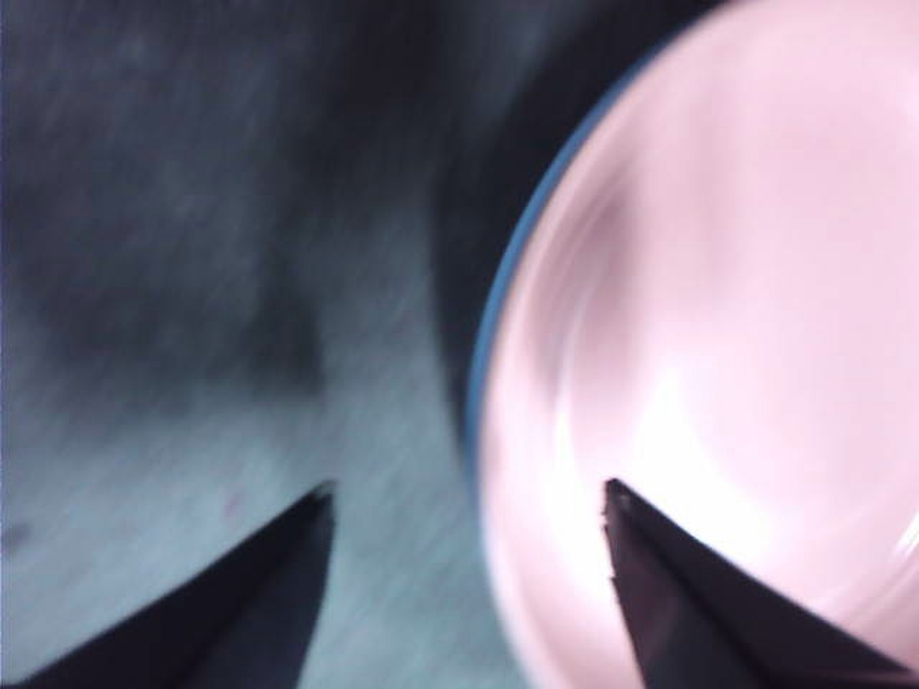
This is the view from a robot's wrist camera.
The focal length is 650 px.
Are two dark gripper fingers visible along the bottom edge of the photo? Yes, two are visible.
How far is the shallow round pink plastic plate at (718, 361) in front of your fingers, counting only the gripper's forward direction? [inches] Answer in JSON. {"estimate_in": 2.1}
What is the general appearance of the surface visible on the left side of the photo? A dark, grey-green surface
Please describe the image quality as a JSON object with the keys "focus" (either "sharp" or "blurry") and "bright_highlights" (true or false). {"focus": "blurry", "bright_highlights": true}
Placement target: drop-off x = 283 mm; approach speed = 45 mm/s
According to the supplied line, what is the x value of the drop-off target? The x value of the drop-off target is 283 mm.
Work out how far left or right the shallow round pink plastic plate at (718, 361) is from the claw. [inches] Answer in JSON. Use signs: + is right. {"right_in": 2.5}
